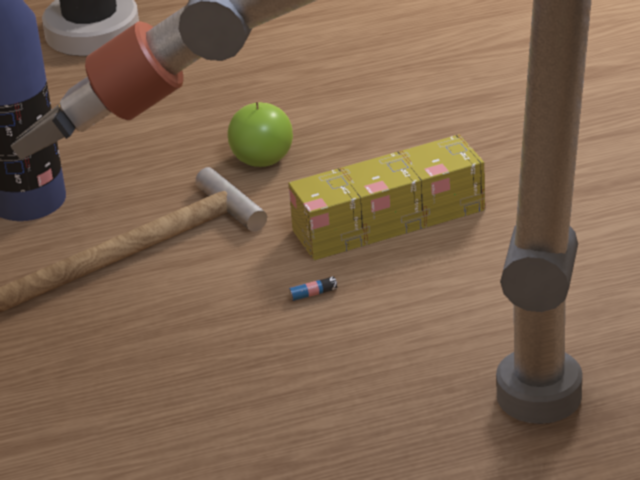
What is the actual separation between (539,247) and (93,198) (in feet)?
2.157

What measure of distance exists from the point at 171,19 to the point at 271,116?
44.5 cm

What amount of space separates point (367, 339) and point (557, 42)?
0.471m

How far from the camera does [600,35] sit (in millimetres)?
2426

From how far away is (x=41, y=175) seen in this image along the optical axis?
7.055ft

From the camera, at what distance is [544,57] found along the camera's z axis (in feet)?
5.315

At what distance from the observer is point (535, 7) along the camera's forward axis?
1604 mm

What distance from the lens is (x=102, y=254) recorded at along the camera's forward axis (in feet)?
6.816

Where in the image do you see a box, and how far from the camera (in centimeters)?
[387, 196], 206.9 centimeters

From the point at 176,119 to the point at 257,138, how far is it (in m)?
0.178

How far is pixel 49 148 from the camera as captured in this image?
2.146 m

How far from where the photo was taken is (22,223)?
2.172 metres

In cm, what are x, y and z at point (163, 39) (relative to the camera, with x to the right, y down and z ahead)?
(-14.4, -18.4, 176.0)

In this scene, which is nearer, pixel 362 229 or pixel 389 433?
pixel 389 433

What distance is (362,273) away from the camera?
2.055m

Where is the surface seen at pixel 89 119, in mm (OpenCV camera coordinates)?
(-215, -113, 1790)

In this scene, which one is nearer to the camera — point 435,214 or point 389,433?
point 389,433

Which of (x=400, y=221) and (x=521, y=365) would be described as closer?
(x=521, y=365)
